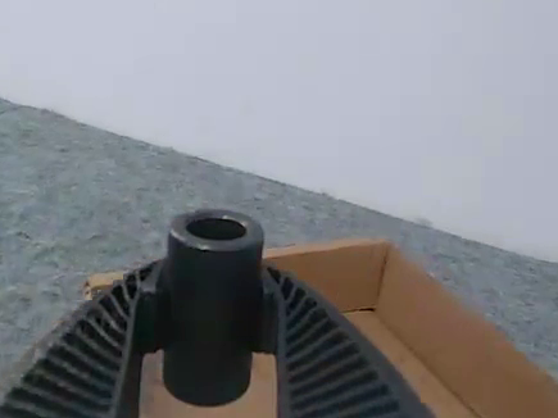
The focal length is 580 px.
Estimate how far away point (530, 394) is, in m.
0.22
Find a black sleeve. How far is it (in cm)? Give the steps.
Position in the image: (212, 331)
Opposite edges: (156, 307), (262, 308)
Size in pixels = √((262 - 156)² + (308 - 307)²) = 106 px
Physical size ≈ 2.1 cm
Depth = focal length · physical size / size in pixels = 580 · 2.1 / 106 = 11.5 cm
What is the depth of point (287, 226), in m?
0.35
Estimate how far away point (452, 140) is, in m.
0.36
